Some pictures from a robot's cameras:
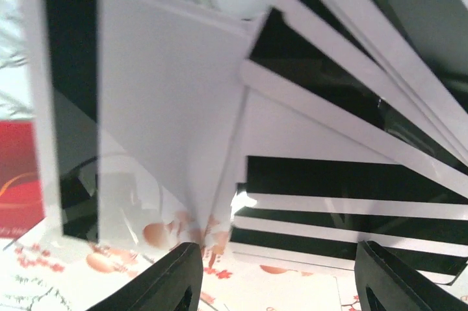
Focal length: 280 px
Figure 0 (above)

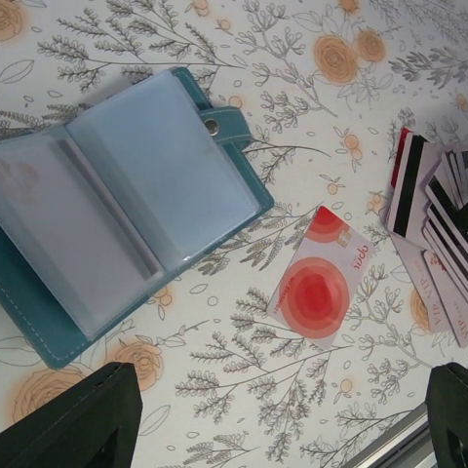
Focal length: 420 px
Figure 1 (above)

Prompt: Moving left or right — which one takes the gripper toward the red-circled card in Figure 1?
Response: right

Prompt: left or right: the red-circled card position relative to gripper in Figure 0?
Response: left

